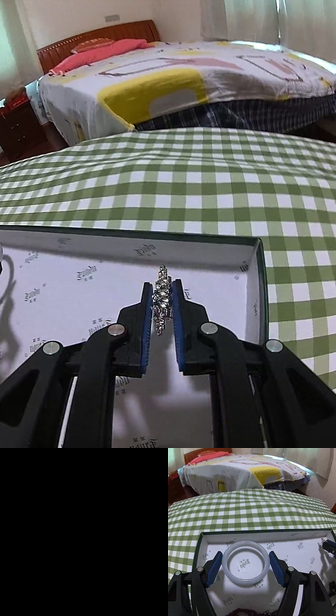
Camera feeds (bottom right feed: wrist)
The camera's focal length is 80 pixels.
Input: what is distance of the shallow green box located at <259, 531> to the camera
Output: 137 mm
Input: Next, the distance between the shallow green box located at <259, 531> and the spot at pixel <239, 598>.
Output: 118 mm
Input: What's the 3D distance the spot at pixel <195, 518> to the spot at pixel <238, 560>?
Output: 161 mm
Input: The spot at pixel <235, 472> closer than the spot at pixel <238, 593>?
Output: no
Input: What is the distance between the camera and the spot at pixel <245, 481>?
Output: 294 mm
